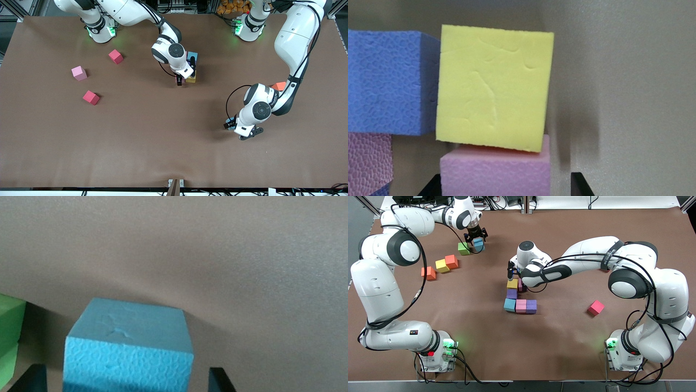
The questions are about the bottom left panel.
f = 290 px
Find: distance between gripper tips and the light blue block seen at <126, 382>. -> 3.4cm.
